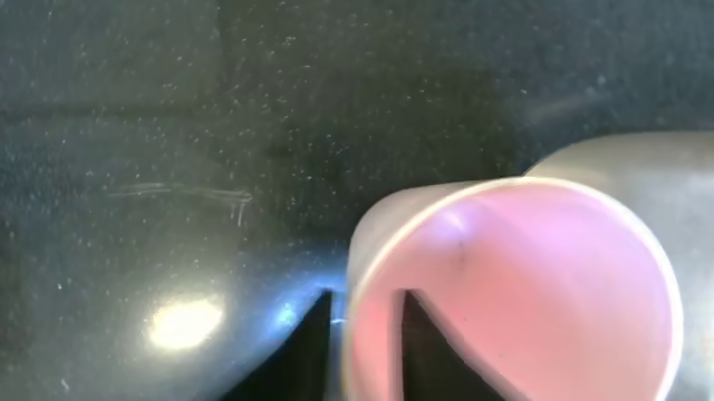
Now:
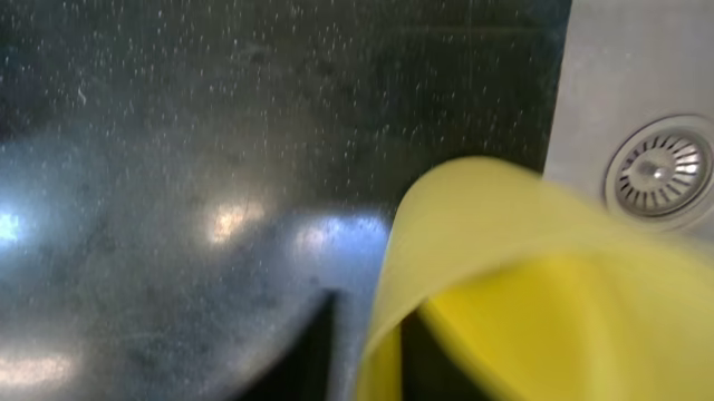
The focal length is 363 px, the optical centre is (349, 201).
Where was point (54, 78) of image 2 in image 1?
[30, 370]
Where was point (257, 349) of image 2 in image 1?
out of view
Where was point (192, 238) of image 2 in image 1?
out of view
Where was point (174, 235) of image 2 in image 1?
out of view
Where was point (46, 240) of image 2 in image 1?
out of view
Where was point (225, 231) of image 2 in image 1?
out of view
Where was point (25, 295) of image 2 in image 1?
out of view
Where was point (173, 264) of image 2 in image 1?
out of view
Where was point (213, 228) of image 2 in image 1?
out of view
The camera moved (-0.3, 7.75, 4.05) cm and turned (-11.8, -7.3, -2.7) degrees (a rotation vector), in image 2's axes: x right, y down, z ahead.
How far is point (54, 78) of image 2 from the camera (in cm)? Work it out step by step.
In image 1: (30, 370)
Lens distortion: small
Without the rotation = (30, 370) rotated by (11.8, 7.3, 2.7) degrees = (115, 263)
Parallax in y = 263 - 78 = 185 px
Pixels from centre = 263 - 201 = 62 px
Depth = (focal length * move down - pixels from centre * move ahead) / parallax = (363 * 7.75 - 62 * 4.05) / 185 = (2813.25 - 251.1) / 185 = 2562.15 / 185 = 13.8 cm
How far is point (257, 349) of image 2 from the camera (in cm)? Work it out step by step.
In image 1: out of view, so can't triangulate
Estimated depth ≈ 17.1 cm
